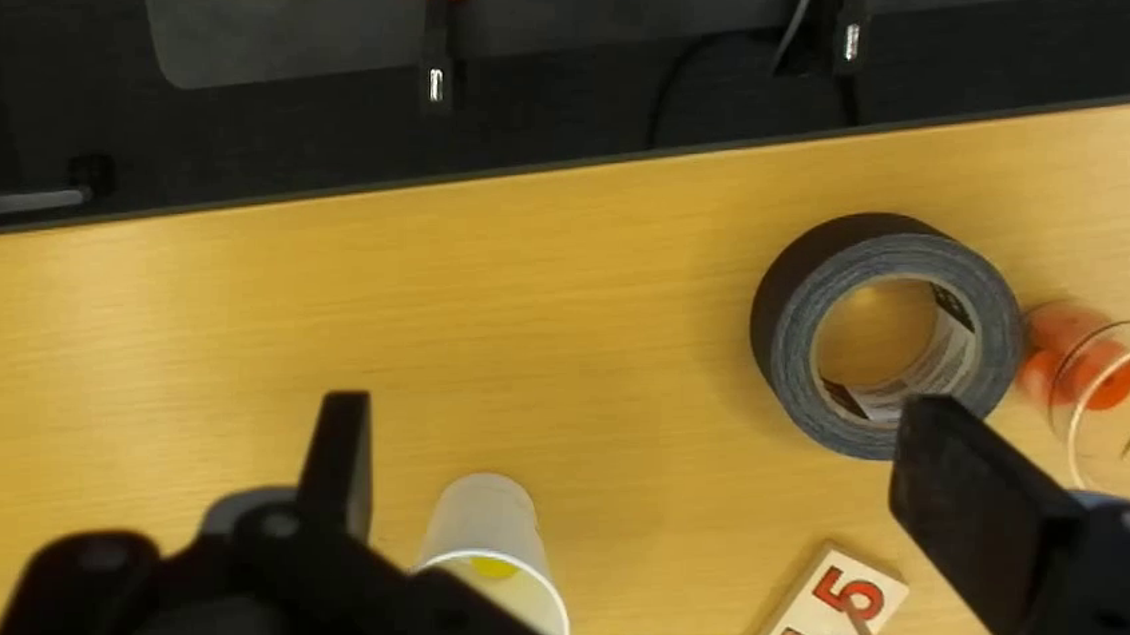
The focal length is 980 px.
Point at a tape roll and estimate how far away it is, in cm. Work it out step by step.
Pixel: (867, 249)
Opposite edges: (768, 381), (999, 276)
Apparent size = √((999 - 768)² + (381 - 276)²) = 254 px
Physical size ≈ 11.9 cm
Depth = focal length · physical size / apparent size = 980 · 11.9 / 254 = 45.9 cm
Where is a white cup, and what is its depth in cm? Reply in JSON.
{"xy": [480, 536], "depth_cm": 48.3}
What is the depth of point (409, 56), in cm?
60.3
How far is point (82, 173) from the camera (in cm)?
157.0
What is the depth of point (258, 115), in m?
1.557
